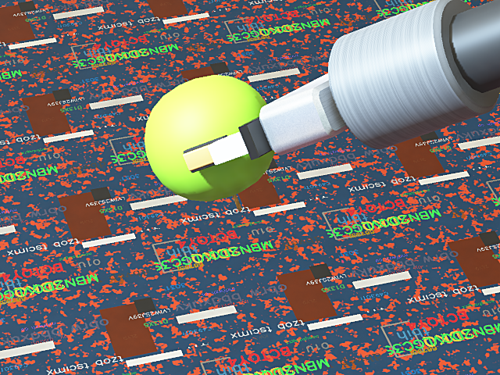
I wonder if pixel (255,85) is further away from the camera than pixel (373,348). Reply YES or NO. YES
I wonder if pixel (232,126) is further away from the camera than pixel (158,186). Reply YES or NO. NO
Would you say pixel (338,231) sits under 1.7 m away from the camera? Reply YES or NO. NO
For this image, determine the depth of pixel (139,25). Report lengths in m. 3.16 m, roughly.
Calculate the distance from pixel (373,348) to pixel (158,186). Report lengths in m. Roughly 0.41 m in a straight line.
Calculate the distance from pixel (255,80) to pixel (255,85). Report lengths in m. Best guess: 0.01 m.
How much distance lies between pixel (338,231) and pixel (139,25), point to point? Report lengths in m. Best guess: 0.54 m.
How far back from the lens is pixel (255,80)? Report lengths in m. Depth: 3.05 m.
